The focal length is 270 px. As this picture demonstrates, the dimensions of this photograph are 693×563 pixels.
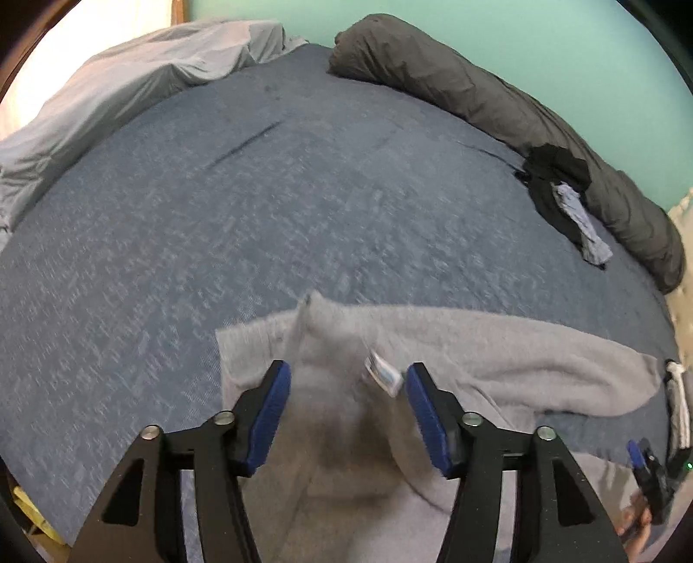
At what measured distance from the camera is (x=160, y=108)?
36.2cm

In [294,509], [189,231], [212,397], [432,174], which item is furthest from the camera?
[432,174]

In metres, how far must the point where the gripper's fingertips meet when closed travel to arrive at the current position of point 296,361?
0.065

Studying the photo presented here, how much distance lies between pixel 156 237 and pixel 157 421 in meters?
0.188

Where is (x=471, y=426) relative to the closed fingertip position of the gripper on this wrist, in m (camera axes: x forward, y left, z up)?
(-0.057, -0.041, -0.008)

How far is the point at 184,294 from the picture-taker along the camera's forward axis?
21.2 cm

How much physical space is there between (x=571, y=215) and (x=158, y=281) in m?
0.857

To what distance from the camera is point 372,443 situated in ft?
0.572

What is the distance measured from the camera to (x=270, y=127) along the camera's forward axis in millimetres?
389

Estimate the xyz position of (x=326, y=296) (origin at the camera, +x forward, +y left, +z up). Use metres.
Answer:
(0.250, 0.020, -0.002)

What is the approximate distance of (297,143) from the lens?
37.6cm

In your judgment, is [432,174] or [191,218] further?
[432,174]

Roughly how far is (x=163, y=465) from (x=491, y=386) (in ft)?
0.810

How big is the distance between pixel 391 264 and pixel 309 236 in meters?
0.094

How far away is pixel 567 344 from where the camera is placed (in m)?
0.255

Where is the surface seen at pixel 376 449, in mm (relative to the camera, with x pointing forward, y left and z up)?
(173, -21, -114)

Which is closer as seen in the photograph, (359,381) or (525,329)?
(359,381)

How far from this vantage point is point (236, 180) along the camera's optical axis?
0.300 meters

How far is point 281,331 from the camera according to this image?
0.196m

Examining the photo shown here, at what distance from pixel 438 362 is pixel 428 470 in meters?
0.088

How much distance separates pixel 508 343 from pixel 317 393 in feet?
0.640

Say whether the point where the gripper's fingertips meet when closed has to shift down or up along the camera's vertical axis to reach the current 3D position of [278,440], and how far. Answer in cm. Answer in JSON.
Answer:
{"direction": "down", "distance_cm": 6.7}

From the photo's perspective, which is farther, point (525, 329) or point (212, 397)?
point (525, 329)

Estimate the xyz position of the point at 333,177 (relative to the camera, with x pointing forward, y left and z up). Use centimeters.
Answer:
(34.8, 2.0, 16.4)

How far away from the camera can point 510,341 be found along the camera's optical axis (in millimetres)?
237

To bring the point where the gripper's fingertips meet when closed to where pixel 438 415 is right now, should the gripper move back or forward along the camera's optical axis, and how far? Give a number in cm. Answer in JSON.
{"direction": "back", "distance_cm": 4.8}

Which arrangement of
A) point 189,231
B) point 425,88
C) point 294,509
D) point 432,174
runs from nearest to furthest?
point 294,509 < point 189,231 < point 432,174 < point 425,88
